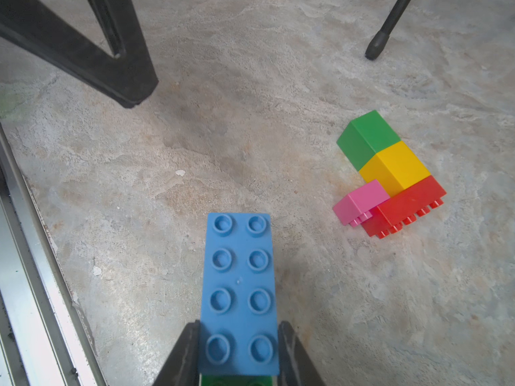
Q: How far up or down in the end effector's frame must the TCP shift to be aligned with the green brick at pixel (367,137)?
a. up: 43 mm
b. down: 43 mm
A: a. up: 43 mm
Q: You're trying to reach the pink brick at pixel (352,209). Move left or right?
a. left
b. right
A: b. right
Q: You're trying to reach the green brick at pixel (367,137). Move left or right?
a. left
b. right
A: b. right
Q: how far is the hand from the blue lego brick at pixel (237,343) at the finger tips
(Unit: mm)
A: 8 mm
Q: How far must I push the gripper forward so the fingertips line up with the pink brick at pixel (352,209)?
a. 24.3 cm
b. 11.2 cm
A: b. 11.2 cm
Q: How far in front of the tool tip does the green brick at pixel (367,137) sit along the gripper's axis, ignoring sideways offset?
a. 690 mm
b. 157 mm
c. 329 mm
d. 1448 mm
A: b. 157 mm
